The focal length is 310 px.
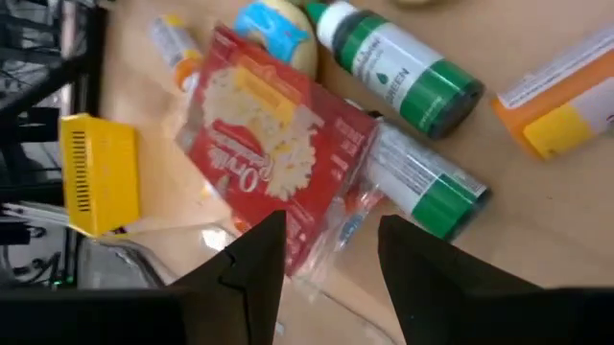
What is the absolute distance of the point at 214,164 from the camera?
225mm

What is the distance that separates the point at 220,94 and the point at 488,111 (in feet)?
0.549

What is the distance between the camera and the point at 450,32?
16.3 cm

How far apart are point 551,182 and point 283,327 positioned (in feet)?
0.718

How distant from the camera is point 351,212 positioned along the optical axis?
0.547 ft

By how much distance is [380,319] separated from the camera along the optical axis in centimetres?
20.3

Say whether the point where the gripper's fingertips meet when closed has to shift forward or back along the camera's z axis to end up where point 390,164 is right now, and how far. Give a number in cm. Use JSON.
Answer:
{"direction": "forward", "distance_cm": 4.5}

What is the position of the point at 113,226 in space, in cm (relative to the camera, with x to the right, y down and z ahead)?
(-24.5, 7.2, 39.5)

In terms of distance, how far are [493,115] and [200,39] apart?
0.267m

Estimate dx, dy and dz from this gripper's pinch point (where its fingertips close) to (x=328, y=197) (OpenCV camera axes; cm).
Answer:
(0.1, -0.4, 5.3)

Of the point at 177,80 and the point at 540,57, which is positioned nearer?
the point at 540,57

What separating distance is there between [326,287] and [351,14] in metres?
0.182

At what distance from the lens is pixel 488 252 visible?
160mm

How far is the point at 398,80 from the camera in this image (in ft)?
0.497

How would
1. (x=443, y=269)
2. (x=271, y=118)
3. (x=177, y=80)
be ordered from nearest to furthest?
(x=443, y=269) < (x=271, y=118) < (x=177, y=80)

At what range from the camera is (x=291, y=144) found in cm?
17.9

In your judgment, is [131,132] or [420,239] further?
[131,132]

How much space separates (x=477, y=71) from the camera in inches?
6.17

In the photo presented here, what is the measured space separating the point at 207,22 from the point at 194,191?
169mm

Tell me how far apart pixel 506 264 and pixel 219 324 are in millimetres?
158

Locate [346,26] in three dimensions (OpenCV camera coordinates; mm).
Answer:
(22, -78, 169)

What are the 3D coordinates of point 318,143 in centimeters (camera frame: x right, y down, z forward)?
(0.7, -1.4, 16.6)

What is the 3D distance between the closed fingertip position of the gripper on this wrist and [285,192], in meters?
0.076

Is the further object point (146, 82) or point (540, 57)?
point (146, 82)

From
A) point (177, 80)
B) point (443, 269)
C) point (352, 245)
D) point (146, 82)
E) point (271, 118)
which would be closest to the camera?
point (443, 269)

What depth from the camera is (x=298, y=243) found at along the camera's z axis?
0.176m

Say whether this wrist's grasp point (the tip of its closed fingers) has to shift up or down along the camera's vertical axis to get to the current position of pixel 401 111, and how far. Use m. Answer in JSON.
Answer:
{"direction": "up", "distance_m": 0.048}
